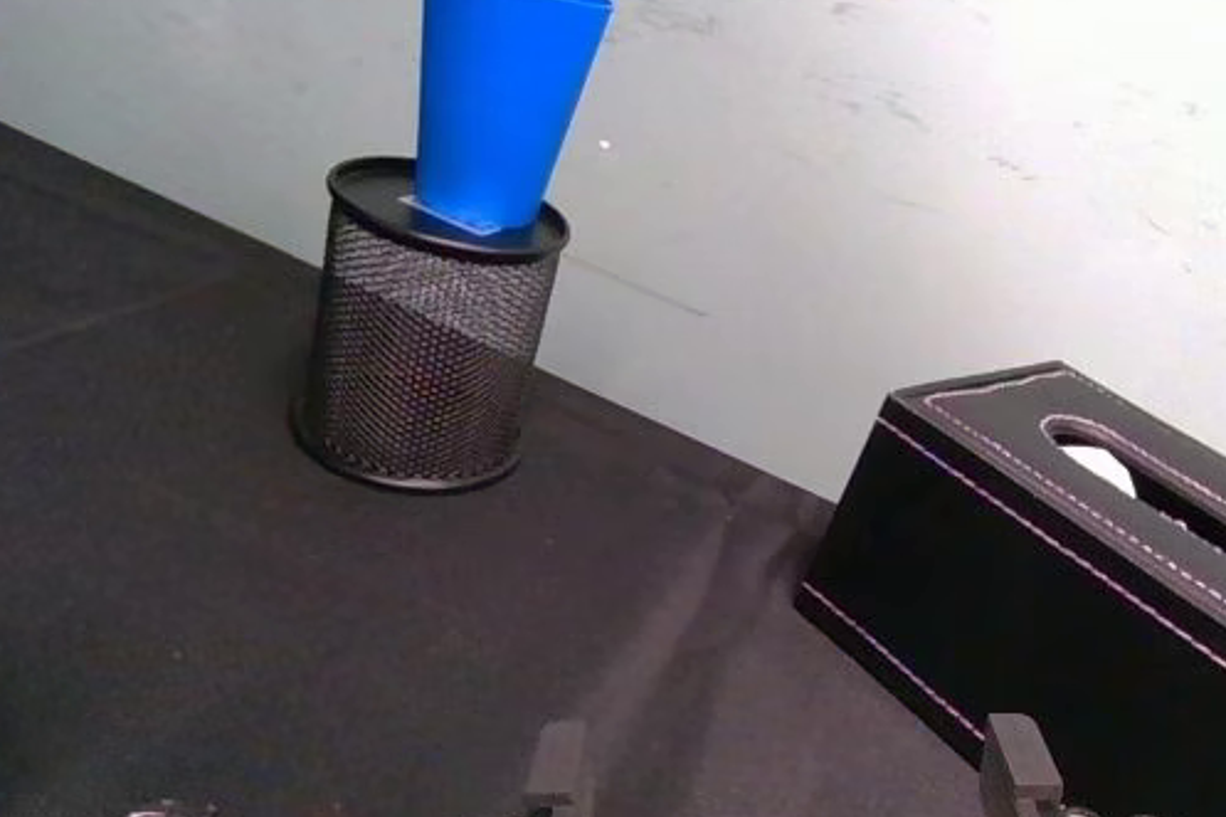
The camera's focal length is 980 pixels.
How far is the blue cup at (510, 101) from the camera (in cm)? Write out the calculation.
Physical size ≈ 5.0 cm
Edge pixels: (422, 75), (571, 120)
Size in pixels = sqrt((571 - 422)^2 + (120 - 75)^2) = 156 px
Depth = focal length * physical size / size in pixels = 980 * 5.0 / 156 = 31.4 cm
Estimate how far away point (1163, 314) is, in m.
0.604
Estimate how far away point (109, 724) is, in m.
0.239
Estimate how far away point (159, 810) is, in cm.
22.4
